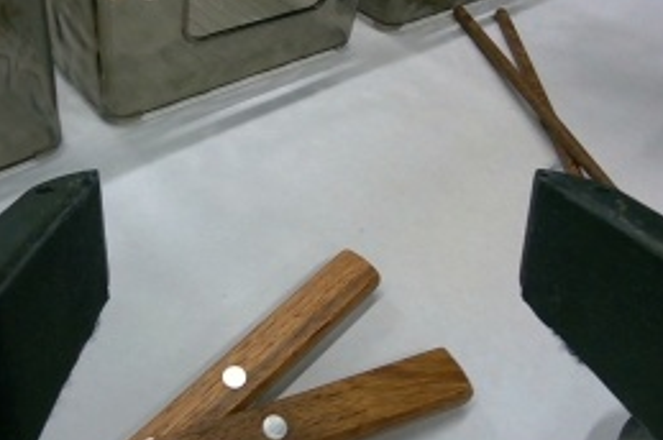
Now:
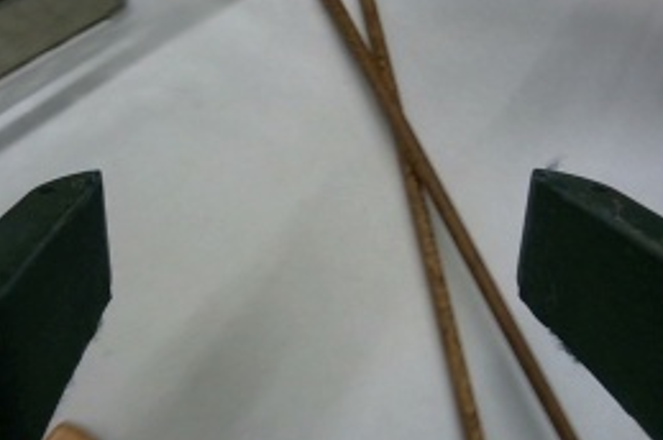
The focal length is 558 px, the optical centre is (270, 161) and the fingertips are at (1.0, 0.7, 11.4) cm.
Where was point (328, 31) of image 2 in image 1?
[495, 76]
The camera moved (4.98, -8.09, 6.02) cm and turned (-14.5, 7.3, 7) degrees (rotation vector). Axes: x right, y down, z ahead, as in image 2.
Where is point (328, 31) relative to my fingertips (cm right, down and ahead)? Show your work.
Match in image 1: (495, 76)
Lens distortion: small
Corrected for the turn = (495, 76) rotated by (14.5, -7.3, -7) degrees = (409, -95)
Shift in y = -95 - 31 = -126 px
Pixels from centre = -95 - 161 = -256 px
Depth = (focal length * move down - pixels from centre * move ahead) / shift = (558 * (-8.09) - (-256) * 6.02) / (-126) = (-4514.22 - (-1541.12)) / (-126) = -2973.1 / (-126) = 23.6 cm
Right of the camera = (x - centre x) * depth / focal length = (328 - 270) * 23.6 / 558 = 2.5 cm
Down from the camera = (y - centre y) * depth / focal length = (31 - 161) * 23.6 / 558 = -5.5 cm
From the fingertips = (right, down, depth) - fingertips = (2.5, -5.5, 23.6) - (1.0, 0.7, 11.4) = (1.5, -6.2, 12.2) cm
If I closed now, would that point be between the fingertips? no
